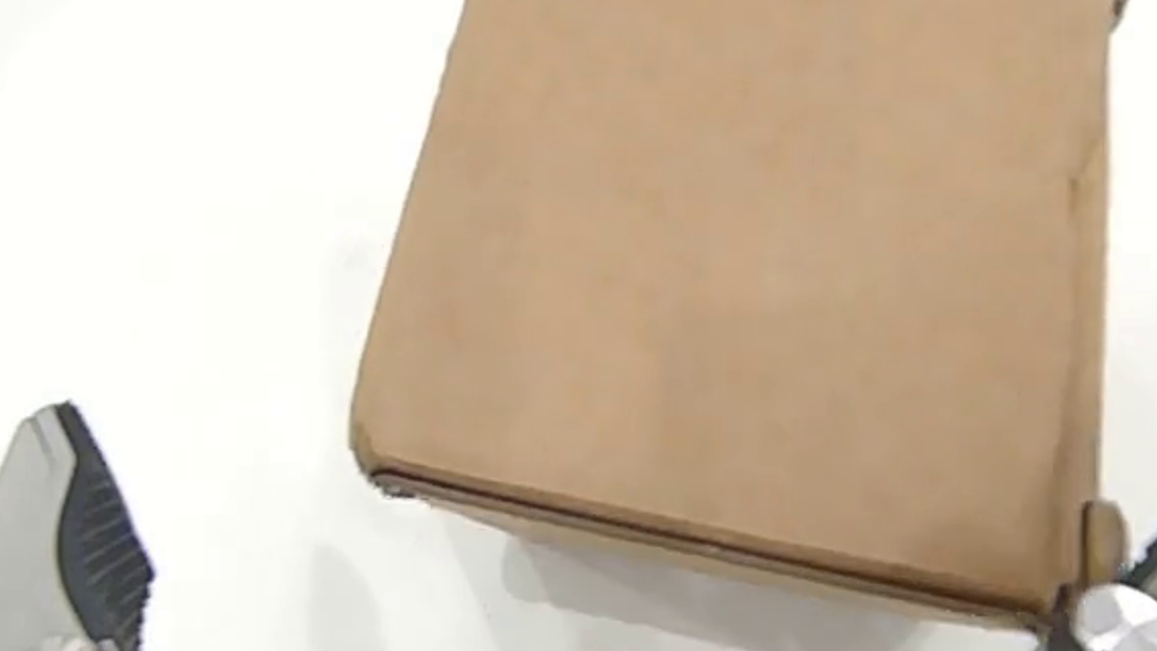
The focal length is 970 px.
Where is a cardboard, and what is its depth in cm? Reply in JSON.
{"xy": [747, 260], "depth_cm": 10.3}
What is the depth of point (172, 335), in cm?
20.9
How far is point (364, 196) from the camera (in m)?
0.211
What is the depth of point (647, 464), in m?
0.098
